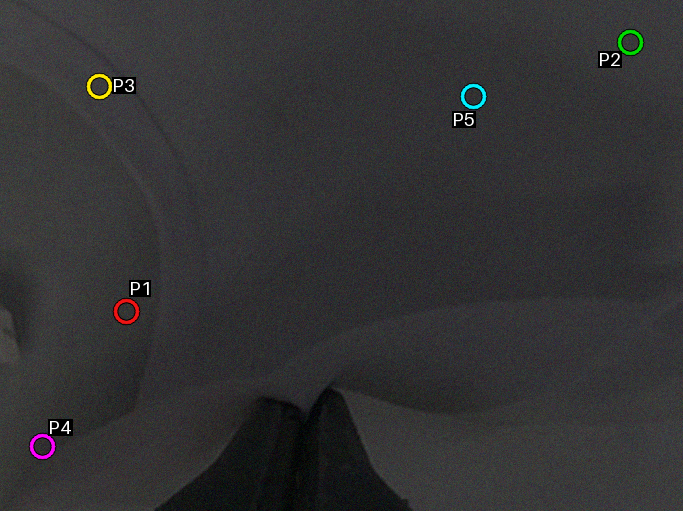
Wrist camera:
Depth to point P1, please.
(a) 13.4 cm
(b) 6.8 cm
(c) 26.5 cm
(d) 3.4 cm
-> c
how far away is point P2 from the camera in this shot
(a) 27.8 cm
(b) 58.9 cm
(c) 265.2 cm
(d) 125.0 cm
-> a
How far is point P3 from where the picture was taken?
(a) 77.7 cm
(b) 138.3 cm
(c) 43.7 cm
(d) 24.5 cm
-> d
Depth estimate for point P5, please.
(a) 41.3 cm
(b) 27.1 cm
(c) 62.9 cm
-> b
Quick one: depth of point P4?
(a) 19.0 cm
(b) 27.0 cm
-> b
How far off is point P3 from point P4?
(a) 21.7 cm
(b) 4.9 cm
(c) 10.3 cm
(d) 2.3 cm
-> c
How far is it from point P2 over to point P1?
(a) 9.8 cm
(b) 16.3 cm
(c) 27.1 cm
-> b
